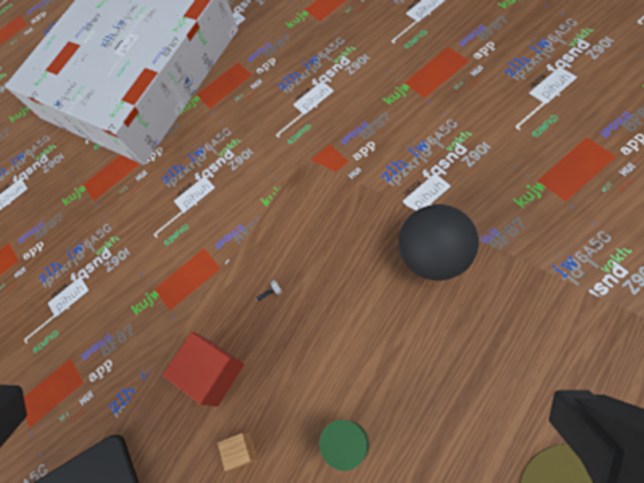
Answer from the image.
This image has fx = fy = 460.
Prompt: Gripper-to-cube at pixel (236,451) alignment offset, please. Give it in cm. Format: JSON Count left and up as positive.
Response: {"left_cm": 4.3, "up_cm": -22.2}

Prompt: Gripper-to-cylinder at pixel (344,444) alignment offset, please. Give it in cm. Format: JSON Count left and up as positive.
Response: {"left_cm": -4.1, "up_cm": -18.7}

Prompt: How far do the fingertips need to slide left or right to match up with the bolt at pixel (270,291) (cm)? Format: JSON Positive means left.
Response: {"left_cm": 1.8}

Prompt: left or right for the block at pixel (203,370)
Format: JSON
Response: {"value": "left"}

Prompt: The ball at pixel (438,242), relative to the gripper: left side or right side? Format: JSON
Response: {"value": "right"}

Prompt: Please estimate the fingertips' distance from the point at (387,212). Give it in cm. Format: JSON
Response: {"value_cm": 38.5}

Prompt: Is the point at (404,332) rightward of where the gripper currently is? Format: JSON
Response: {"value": true}

